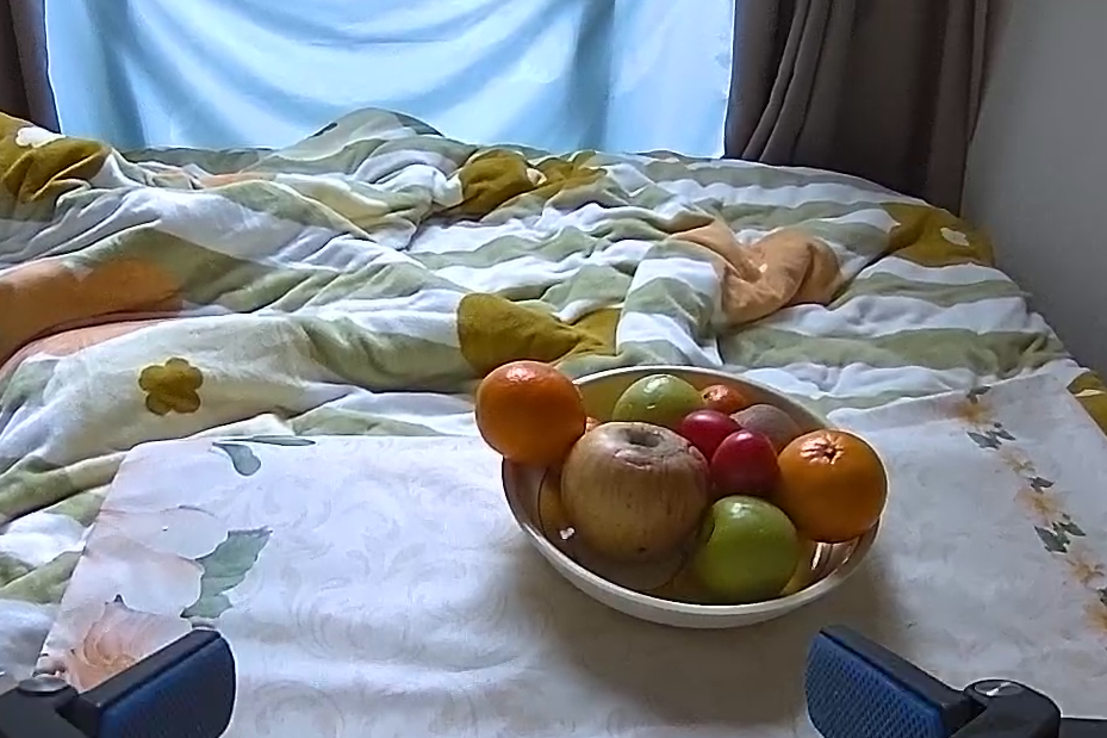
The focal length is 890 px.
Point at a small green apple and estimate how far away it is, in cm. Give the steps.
Pixel: (747, 546)
Edges: (730, 600), (766, 501)
Apparent size = sqrt((766 - 730)^2 + (600 - 501)^2) = 105 px
Physical size ≈ 4.7 cm
Depth = focal length * physical size / apparent size = 890 * 4.7 / 105 = 39.8 cm
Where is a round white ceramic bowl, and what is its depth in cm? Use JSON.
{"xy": [833, 562], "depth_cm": 40.9}
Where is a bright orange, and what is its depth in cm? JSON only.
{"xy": [833, 487], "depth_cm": 39.2}
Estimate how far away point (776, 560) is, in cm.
38.4
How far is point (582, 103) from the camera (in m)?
1.575
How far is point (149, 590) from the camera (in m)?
0.410
